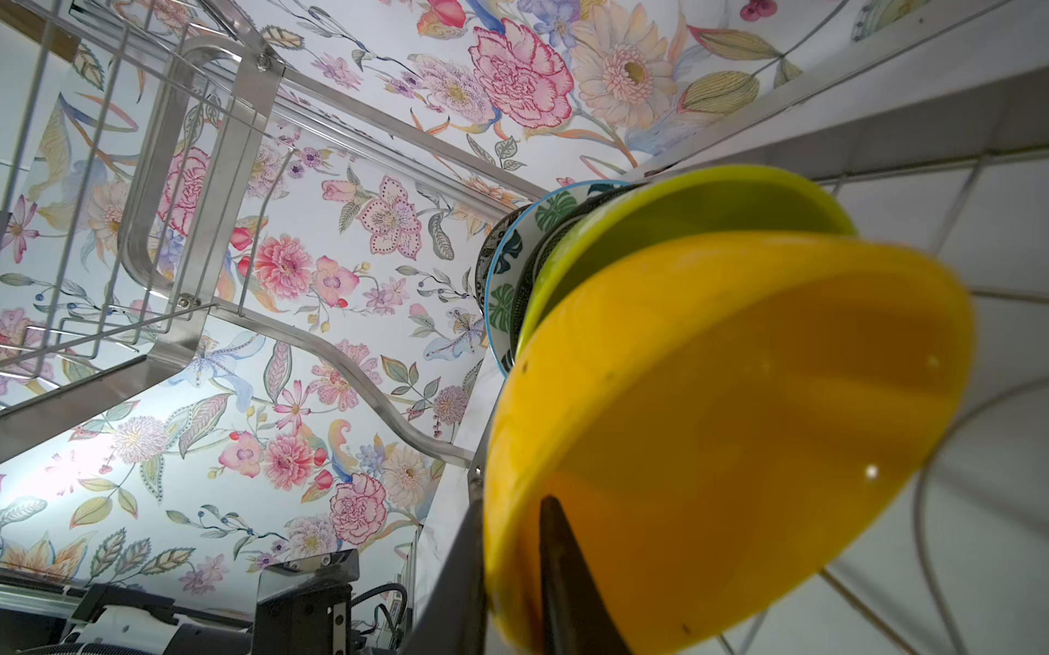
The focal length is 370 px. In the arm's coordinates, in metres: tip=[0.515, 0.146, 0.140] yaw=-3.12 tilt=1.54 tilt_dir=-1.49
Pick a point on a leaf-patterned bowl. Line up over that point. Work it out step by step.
Leaf-patterned bowl: pixel (526, 244)
Going straight down, the gripper lands at: (848, 625)
Error right in the picture ≈ 0.024 m, after correcting for the viewing angle (in raw pixels, the point is left of the landing spot)
Error up in the picture ≈ 0.130 m
Picture right, in the arm's axes = (cos(yaw), sin(yaw)) = (cos(-3.12), sin(-3.12)) = (-1.000, -0.022)
Picture up, in the arm's axes = (-sin(yaw), cos(yaw)) = (0.022, -1.000)
Move = error right * picture right + error up * picture up = 0.024 * (-1.000, -0.022) + 0.130 * (0.022, -1.000) = (-0.021, -0.131) m
Target = tip + move = (0.515, 0.146) + (-0.021, -0.131) = (0.494, 0.015) m
Length of the move = sqrt((-0.021)^2 + (-0.131)^2) = 0.133 m
Lined up to begin with (within 0.02 m)? 0.133 >= 0.02, so no
